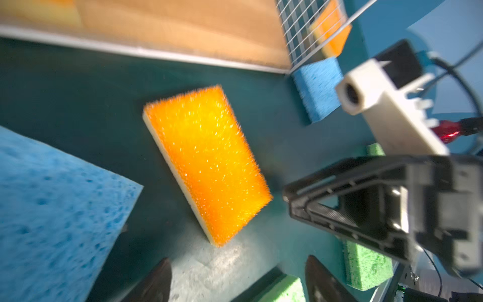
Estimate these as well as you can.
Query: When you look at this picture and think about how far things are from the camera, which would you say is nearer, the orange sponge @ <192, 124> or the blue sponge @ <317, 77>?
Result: The orange sponge
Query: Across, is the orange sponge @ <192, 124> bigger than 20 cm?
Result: No
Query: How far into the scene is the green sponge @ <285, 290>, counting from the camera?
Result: Approximately 16.4 cm
